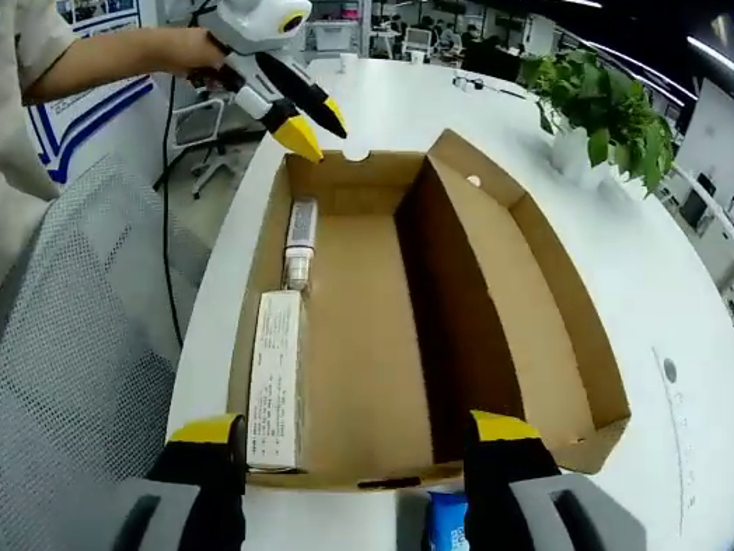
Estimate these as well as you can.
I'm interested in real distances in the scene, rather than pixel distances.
Compute the norm of the vector from the spot at pixel (x=593, y=227) to the spot at pixel (x=433, y=101). Tell me briefly. -> About 57 cm, straight-line.
What's the distance from my viewpoint to the spot at pixel (x=397, y=377)? Tell me briefly. -> Looks like 23 cm.
From where this photo was taken, how far away is the spot at pixel (x=471, y=394)? Tell me briefly. -> The camera is 18 cm from the spot at pixel (x=471, y=394).
The spot at pixel (x=504, y=93): more than 200 cm from the lens or not? Answer yes or no. -> no
Guess how far the spot at pixel (x=562, y=435) is from the lens. Tell me briefly. -> About 14 cm.
Looking at this photo, what's the depth of the spot at pixel (x=593, y=227)? Tell me briefly. -> Roughly 40 cm.
Between the spot at pixel (x=188, y=283) and the spot at pixel (x=397, y=377), what's the distance? Tell me briefly. -> About 24 cm apart.
Please verify whether the lens is less than 50 cm from the spot at pixel (x=433, y=101). Answer yes or no. -> no
